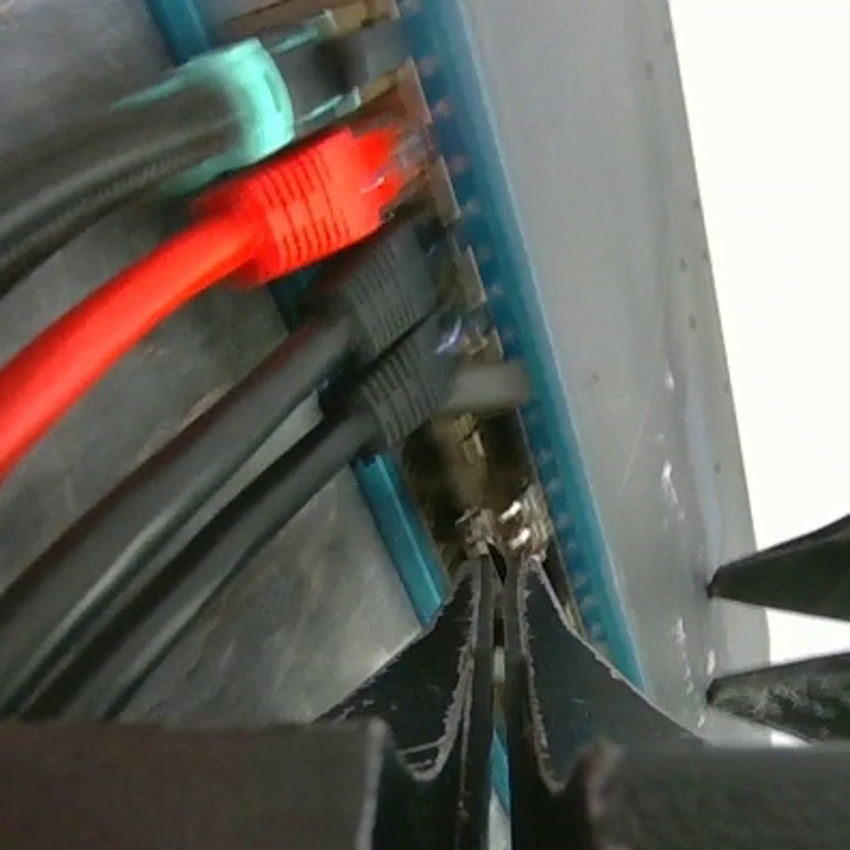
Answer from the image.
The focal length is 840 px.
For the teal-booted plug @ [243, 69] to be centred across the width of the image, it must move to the right.
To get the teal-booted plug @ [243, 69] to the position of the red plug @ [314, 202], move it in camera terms 0.2 in right, 0.4 in down and 0.4 in forward.
